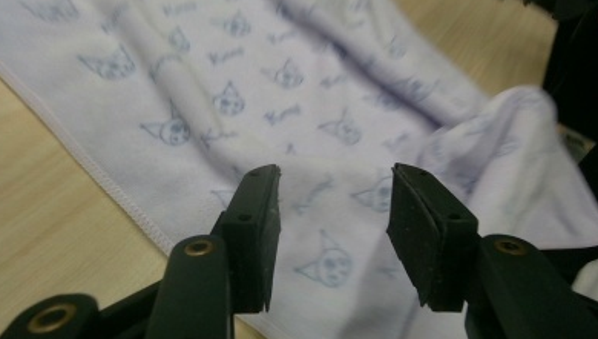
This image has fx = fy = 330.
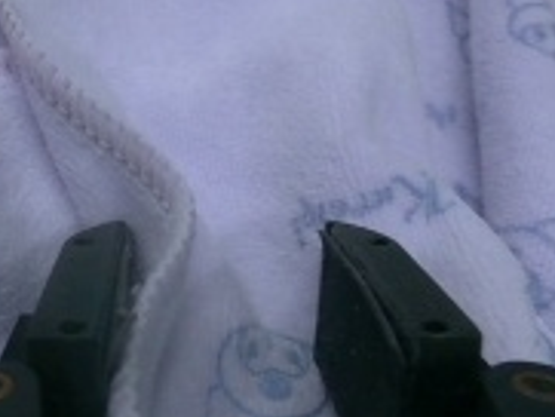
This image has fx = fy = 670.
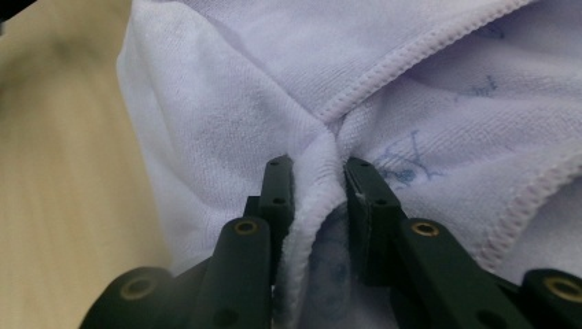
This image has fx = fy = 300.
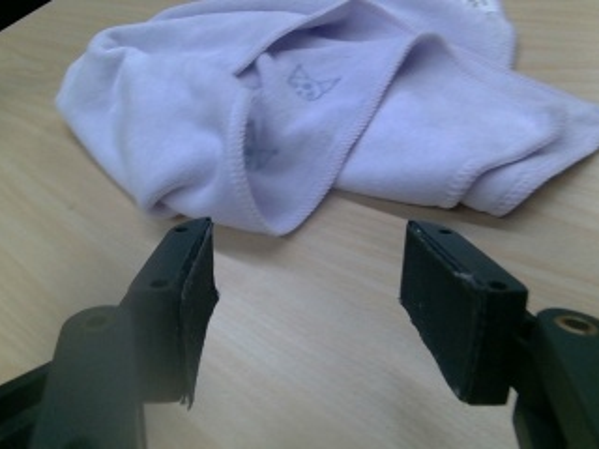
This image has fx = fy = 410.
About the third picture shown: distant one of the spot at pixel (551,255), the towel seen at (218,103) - the towel seen at (218,103)
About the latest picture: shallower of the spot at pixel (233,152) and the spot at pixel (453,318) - the spot at pixel (453,318)
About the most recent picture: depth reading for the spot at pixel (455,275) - 7.6cm
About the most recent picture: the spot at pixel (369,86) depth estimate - 22.5cm
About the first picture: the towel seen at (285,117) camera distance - 21.9cm
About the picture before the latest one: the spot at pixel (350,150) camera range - 11.1cm
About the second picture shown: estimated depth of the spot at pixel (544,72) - 16.9cm
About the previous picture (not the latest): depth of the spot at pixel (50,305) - 14.8cm
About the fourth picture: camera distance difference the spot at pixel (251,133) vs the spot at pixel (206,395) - 5.7cm
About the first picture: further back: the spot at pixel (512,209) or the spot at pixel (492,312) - the spot at pixel (512,209)
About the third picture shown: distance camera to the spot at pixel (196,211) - 12.8cm
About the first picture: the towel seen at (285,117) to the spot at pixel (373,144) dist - 6.3cm
